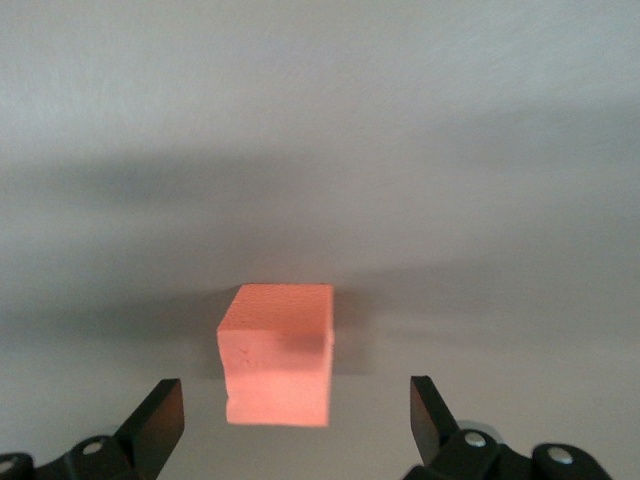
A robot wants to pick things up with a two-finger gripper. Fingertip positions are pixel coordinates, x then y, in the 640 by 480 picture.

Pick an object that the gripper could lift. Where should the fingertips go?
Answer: [[215, 335], [352, 322]]

